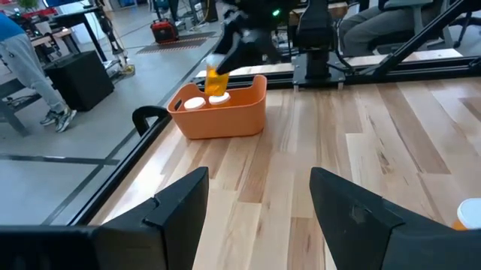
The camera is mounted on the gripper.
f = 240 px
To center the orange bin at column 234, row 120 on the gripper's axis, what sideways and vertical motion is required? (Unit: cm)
Move the gripper 2.6 centimetres left and 7.4 centimetres down.
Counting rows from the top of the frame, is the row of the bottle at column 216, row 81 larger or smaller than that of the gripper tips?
The row number is smaller for the bottle at column 216, row 81.
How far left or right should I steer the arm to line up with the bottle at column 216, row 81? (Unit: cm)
Approximately 5.5 centimetres left.
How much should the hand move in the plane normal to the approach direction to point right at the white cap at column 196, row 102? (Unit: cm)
To line the gripper up with the white cap at column 196, row 102 in its own frame, it should move 10.8 centimetres left and 5.1 centimetres down.
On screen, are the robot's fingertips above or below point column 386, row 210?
In the picture, the robot's fingertips are above point column 386, row 210.
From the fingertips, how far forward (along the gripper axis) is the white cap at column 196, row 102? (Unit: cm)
41.3 centimetres from the fingertips.
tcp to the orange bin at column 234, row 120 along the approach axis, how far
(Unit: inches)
Close to 14.0 inches.
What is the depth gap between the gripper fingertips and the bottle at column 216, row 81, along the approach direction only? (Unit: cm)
The bottle at column 216, row 81 is 32.2 centimetres ahead.
